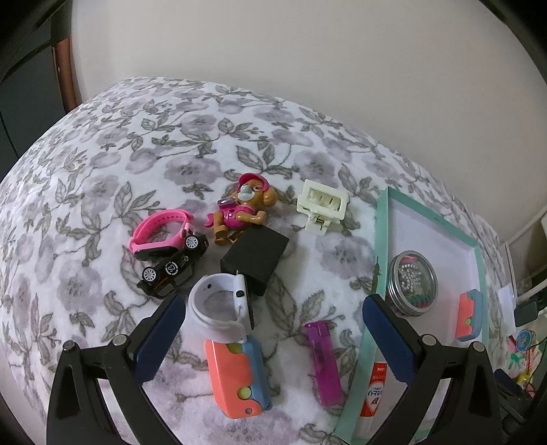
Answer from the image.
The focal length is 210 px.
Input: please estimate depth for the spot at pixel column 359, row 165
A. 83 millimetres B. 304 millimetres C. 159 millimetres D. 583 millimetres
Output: B
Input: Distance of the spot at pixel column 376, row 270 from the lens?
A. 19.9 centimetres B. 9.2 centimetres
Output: A
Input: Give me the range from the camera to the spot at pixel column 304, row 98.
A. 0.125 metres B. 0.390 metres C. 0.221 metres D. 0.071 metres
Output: B
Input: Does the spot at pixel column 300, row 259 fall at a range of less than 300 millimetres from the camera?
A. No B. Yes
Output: B
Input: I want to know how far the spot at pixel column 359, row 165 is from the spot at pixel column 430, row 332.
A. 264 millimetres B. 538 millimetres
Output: A
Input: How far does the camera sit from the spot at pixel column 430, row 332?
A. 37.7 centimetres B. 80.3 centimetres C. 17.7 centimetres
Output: C
